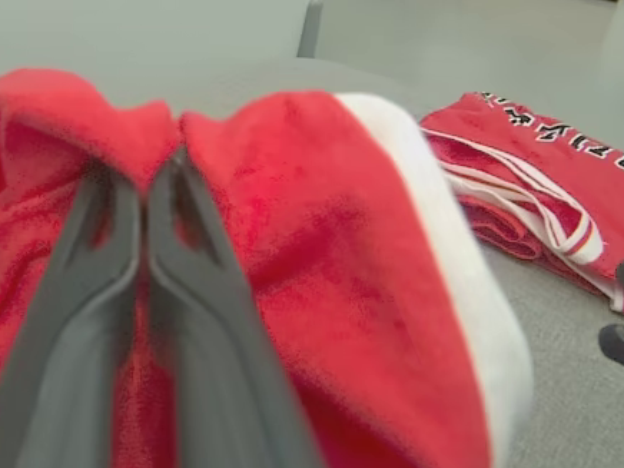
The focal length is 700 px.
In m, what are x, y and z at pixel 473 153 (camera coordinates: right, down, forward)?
(0.103, -0.055, 0.501)

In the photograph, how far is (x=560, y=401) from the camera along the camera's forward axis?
37.9cm

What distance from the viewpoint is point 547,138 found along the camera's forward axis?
555mm

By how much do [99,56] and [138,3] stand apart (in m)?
0.089

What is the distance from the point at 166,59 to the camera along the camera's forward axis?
38.23 inches

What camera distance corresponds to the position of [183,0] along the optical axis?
936mm

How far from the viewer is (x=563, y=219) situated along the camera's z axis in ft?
1.538

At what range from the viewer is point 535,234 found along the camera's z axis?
46.1 centimetres

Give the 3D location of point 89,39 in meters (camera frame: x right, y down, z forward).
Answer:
(-0.270, -0.241, 0.821)

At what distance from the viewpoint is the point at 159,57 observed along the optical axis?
3.132ft

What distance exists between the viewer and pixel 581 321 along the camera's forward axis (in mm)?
440
